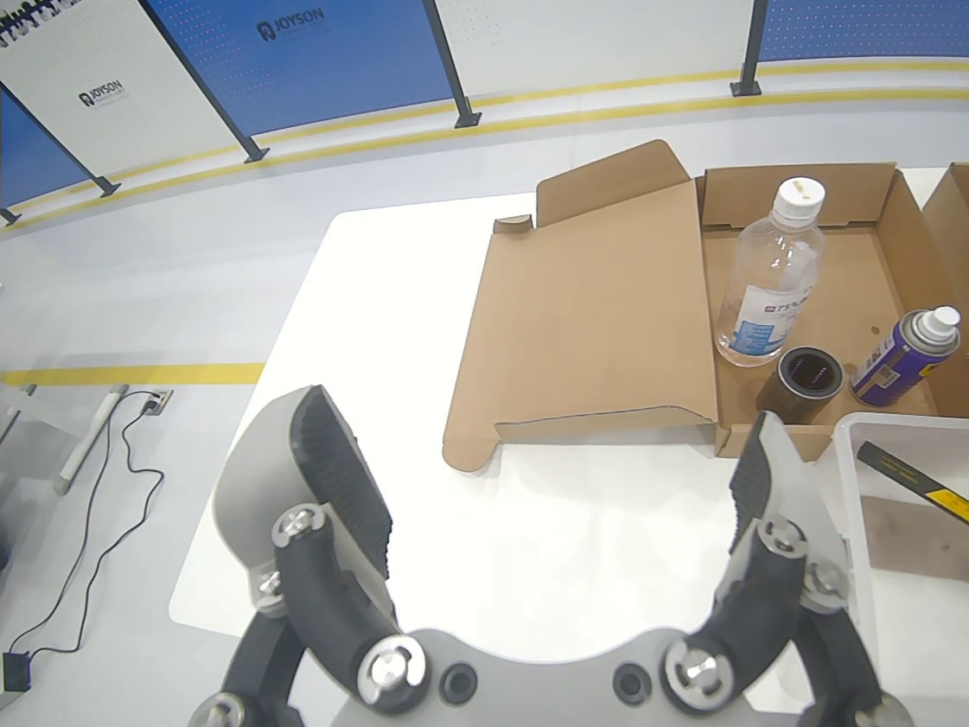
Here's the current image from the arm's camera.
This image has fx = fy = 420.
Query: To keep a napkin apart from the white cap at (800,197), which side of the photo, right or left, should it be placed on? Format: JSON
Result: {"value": "left"}
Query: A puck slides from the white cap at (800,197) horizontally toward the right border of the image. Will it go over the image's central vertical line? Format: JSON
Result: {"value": "no"}
